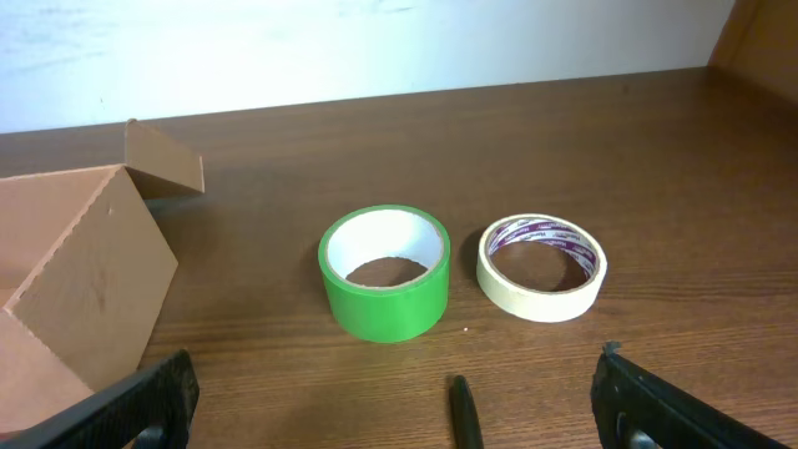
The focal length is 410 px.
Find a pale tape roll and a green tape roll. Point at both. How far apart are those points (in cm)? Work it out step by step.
Pale tape roll: at (539, 306), depth: about 27.3 cm
Green tape roll: at (387, 313), depth: about 25.6 cm
Difference across the image: about 10.3 cm
Depth difference = 27.3 - 25.6 = 1.7 cm
Distance = sqrt(difference across the image^2 + depth difference^2) = sqrt(10.3^2 + 1.7^2) = 10.4 cm
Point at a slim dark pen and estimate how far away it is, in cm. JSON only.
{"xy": [461, 399], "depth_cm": 23.9}
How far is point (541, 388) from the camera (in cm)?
24.6
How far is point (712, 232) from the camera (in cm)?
34.1
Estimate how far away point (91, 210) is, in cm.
24.5
